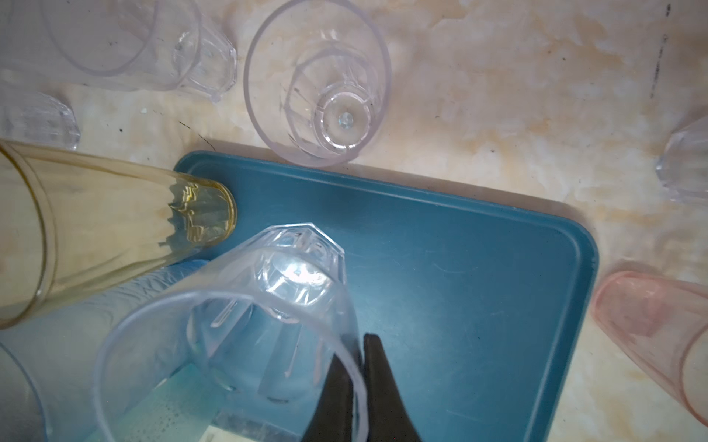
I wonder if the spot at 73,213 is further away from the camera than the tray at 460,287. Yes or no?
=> no
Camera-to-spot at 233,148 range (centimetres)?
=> 24.2 centimetres
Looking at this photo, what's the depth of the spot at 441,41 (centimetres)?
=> 20.7 centimetres
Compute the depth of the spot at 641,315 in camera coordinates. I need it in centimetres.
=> 16.6 centimetres
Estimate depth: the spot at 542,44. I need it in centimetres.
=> 19.7 centimetres
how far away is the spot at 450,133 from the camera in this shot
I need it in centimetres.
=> 21.4 centimetres
